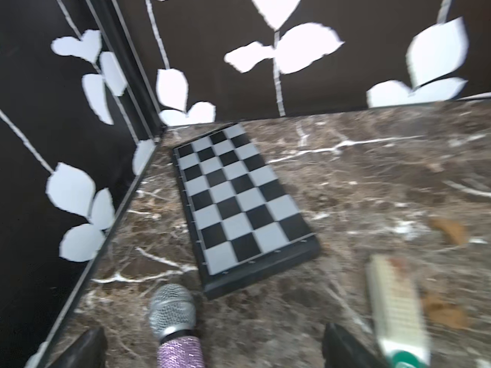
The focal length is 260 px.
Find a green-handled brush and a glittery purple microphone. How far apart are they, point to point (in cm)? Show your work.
Green-handled brush: pixel (398, 314), depth ~ 22.2 cm
Glittery purple microphone: pixel (181, 357), depth ~ 22.8 cm
Difference in the image plane ~ 19.4 cm
Depth difference = 22.8 - 22.2 = 0.6 cm
Distance = sqrt(difference in the image plane**2 + depth difference**2) = sqrt(19.4**2 + 0.6**2) = 19.4 cm
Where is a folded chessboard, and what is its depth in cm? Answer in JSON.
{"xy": [237, 204], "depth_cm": 34.5}
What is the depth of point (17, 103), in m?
0.330
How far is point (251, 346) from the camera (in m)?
0.257
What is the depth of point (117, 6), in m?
0.462
